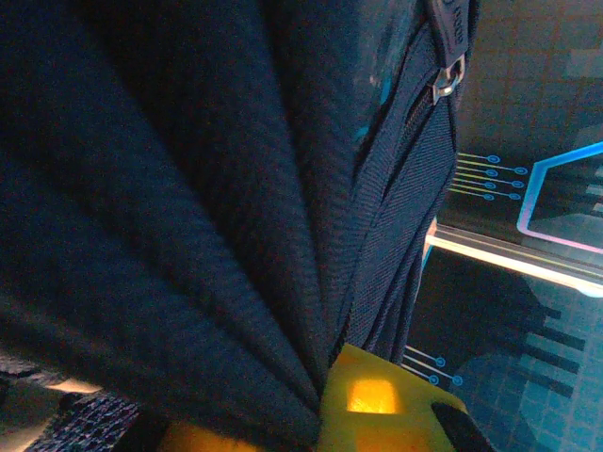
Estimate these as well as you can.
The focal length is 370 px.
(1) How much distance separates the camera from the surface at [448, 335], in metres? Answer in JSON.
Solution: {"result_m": 0.734}
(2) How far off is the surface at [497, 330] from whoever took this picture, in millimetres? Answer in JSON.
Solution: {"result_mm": 706}
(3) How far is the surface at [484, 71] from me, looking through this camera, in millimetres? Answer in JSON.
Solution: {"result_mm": 420}
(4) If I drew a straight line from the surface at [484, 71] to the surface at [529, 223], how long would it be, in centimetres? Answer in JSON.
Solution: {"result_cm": 34.7}
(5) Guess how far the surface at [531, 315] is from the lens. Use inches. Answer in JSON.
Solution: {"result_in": 27.3}
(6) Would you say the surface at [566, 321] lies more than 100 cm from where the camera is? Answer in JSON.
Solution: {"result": false}
